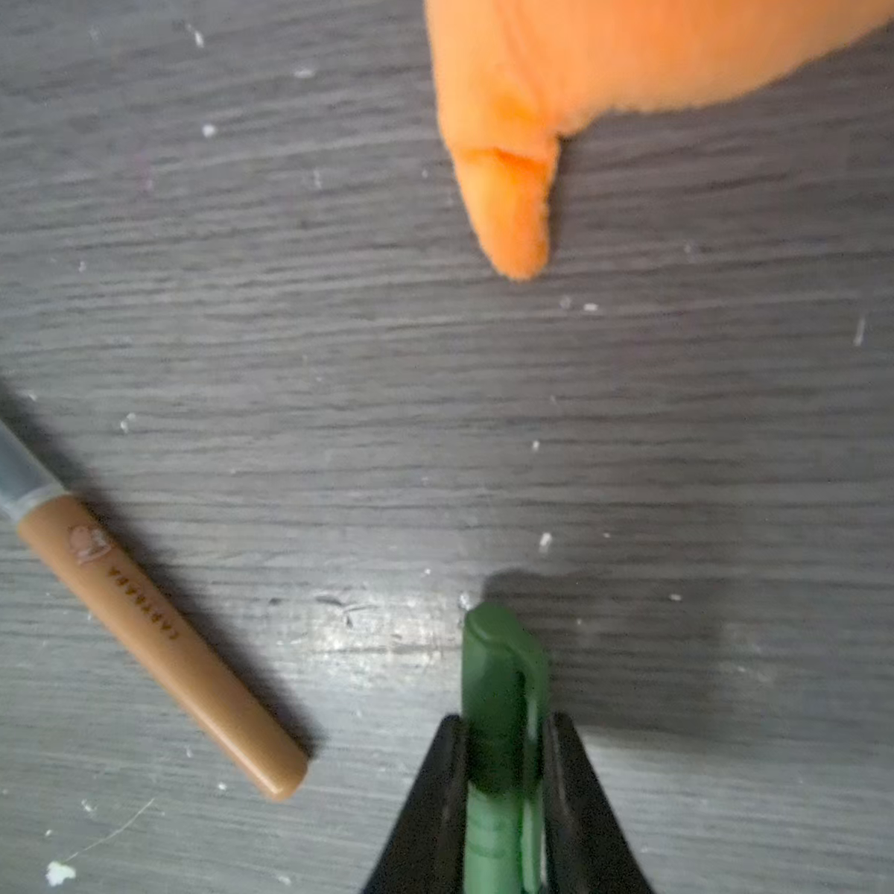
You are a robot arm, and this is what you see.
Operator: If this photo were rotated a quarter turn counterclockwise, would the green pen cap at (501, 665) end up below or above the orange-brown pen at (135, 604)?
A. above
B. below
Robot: A
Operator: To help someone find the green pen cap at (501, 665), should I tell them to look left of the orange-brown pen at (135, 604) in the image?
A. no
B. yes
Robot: A
